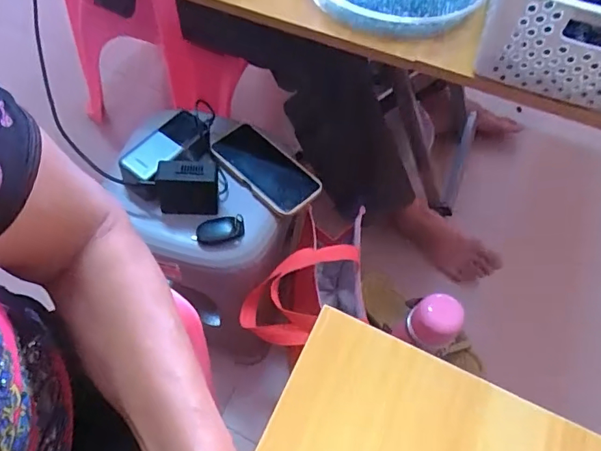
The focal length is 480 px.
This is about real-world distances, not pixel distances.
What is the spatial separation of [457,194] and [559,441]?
1006mm

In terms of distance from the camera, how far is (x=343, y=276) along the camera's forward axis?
742 mm

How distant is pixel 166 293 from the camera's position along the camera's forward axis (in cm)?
31.1

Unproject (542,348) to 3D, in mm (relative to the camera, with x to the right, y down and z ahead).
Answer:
(686, 351, 1418)

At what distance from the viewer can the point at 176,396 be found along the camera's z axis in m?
0.266

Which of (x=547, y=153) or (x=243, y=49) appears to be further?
(x=547, y=153)

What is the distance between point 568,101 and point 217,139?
0.444m

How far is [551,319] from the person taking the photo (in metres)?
1.389

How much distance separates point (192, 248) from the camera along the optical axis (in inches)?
24.18

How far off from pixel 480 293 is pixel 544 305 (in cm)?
16.6

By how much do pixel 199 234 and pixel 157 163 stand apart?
10.8 centimetres

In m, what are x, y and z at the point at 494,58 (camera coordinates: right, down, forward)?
(0.196, -0.169, 0.503)

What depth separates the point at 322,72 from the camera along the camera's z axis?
743 millimetres

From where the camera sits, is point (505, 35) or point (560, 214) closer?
point (505, 35)

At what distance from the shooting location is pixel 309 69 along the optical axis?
0.747 meters

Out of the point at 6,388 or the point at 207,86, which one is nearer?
the point at 6,388

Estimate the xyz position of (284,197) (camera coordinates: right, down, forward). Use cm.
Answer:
(-2.3, -3.9, 66.8)

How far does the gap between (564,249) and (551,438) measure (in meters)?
1.099

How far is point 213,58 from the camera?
0.799m

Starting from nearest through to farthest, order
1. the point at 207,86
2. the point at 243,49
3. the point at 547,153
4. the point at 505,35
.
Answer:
the point at 505,35 → the point at 243,49 → the point at 207,86 → the point at 547,153

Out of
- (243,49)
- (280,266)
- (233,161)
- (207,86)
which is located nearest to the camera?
(280,266)

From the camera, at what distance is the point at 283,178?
0.675 meters

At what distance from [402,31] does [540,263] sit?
101.8 centimetres
